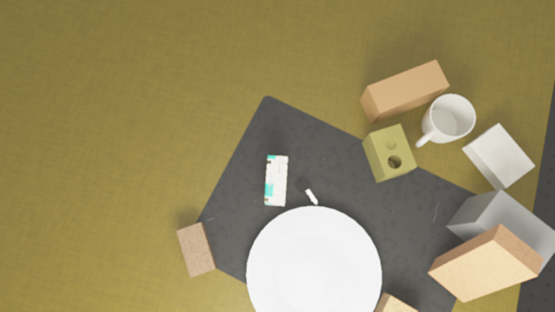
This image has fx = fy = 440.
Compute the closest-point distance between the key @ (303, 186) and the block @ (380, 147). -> 4.1 inches
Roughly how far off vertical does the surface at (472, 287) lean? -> 25°
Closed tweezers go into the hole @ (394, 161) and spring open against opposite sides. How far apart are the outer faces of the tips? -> 0.9 inches
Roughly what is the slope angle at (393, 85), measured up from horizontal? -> 0°
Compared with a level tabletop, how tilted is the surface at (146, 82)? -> 0°
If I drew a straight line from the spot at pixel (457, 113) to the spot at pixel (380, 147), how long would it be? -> 6.7 inches
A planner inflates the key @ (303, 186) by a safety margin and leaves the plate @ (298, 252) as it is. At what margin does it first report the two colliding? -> 0.6 inches
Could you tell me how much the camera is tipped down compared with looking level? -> 78°
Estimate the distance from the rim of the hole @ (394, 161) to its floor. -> 1.6 inches
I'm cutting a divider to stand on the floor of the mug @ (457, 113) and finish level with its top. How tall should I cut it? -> 2.2 inches
